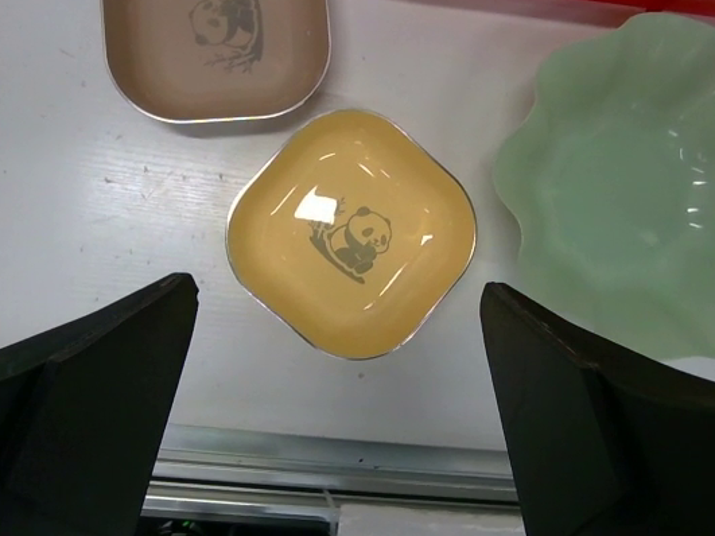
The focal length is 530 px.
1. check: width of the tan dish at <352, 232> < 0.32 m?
Yes
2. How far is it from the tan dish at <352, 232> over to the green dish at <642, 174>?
0.224 m
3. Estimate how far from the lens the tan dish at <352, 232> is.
0.372 m
